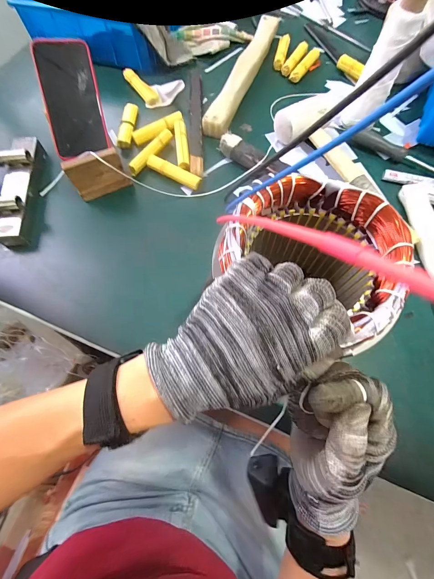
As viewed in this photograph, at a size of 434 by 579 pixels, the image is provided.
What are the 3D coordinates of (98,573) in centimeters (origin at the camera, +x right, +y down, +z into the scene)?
(-11.1, 26.4, 24.9)

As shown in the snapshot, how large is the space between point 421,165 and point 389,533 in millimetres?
1049

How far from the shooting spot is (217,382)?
0.169 m

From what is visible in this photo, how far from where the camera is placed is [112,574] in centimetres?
25.0

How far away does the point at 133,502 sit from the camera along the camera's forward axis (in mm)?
393

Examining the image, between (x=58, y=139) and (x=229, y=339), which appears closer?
(x=229, y=339)

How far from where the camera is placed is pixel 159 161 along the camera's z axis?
0.441 m

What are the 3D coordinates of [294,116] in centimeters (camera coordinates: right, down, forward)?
(12.6, -28.1, 43.4)

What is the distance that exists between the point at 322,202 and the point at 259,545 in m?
0.464

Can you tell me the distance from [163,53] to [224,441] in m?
0.737

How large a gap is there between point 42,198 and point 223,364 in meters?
0.443

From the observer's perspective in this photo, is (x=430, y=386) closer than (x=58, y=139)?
Yes

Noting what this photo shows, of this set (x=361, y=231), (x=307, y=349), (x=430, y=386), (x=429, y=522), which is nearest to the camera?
(x=307, y=349)

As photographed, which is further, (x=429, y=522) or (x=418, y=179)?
(x=429, y=522)

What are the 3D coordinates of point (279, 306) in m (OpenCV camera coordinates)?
(0.037, 0.010, 0.159)

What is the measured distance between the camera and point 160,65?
0.540 meters

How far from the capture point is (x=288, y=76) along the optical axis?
1.708 ft

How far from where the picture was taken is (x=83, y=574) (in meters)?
0.249

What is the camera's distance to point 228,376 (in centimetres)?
16.6

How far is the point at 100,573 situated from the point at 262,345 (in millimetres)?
283

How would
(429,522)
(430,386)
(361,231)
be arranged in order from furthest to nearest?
(429,522), (430,386), (361,231)

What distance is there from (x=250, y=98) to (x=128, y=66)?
264 millimetres

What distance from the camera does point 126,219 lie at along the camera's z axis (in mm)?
542
